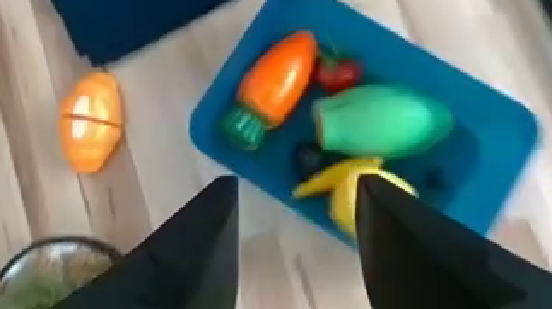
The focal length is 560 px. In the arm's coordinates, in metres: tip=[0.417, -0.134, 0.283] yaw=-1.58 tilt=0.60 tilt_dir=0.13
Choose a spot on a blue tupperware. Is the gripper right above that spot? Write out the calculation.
Blue tupperware: at (463, 176)
Where the gripper would land: (307, 227)
Error right in the picture ≈ 0.109 m
Error up in the picture ≈ 0.034 m
Picture right, in the arm's axes = (cos(yaw), sin(yaw)) = (cos(-1.58), sin(-1.58)) = (-0.009, -1.000)
Picture up, in the arm's axes = (-sin(yaw), cos(yaw)) = (1.000, -0.009)
Move = error right * picture right + error up * picture up = 0.109 * (-0.009, -1.000) + 0.034 * (1.000, -0.009) = (0.033, -0.109) m
Goal = tip + move = (0.417, -0.134) + (0.033, -0.109) = (0.450, -0.243) m
Distance to move = sqrt(0.033^2 + (-0.109)^2) = 0.114 m
Lined up (within 0.02 m)? 0.114 >= 0.02, so no
